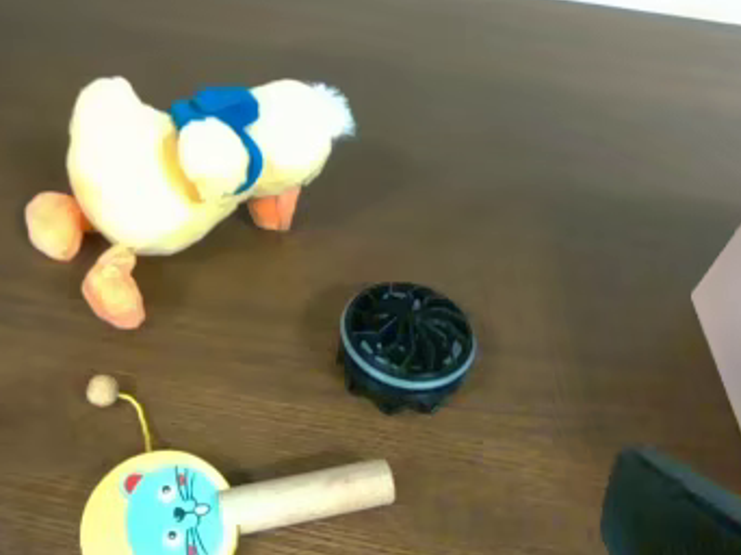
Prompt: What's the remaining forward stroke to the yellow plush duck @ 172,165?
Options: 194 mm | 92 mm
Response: 194 mm

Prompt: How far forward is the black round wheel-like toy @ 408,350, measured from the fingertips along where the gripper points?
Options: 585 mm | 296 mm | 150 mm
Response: 150 mm

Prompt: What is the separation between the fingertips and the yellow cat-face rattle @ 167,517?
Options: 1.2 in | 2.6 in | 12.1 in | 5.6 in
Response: 5.6 in

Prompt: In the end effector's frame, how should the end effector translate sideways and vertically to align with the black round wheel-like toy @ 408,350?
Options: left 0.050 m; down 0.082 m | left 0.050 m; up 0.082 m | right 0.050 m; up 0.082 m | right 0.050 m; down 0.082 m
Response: right 0.050 m; down 0.082 m

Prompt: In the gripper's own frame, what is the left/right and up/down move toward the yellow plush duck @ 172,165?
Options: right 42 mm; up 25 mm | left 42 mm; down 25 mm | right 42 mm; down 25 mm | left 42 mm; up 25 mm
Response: left 42 mm; down 25 mm

